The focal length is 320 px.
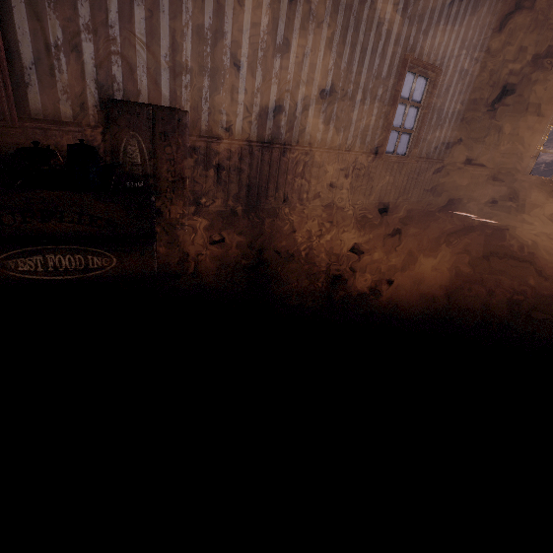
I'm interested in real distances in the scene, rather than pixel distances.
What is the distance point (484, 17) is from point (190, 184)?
6.15 meters

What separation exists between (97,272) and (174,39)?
2494mm

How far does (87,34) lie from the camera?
2.64 m

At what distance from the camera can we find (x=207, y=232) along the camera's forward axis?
129 inches

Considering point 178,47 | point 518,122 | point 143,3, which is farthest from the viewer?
point 518,122

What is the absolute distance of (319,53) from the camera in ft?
13.1

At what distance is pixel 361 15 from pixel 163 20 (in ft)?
8.82

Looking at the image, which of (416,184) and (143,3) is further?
(416,184)

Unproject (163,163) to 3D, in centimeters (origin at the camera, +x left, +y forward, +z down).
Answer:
(94, 259, -95)

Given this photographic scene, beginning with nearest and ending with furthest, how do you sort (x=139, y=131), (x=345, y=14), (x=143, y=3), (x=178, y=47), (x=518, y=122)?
1. (x=139, y=131)
2. (x=143, y=3)
3. (x=178, y=47)
4. (x=345, y=14)
5. (x=518, y=122)

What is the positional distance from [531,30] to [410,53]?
2.50 metres

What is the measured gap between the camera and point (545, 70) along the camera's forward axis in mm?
5407

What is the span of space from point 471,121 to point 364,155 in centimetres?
298

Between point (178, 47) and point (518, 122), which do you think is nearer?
point (178, 47)

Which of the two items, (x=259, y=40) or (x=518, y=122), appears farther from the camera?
(x=518, y=122)

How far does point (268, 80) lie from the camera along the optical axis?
12.3ft

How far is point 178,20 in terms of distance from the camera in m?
2.97

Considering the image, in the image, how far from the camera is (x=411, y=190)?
21.4ft

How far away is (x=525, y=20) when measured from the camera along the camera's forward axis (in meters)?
5.49

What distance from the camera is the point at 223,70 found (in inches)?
134

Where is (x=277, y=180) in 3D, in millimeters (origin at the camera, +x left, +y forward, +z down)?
(-11, 4419, -1362)

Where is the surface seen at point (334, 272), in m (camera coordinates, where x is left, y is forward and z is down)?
(-0.51, 2.79, -0.05)

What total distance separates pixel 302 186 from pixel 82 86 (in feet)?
9.55
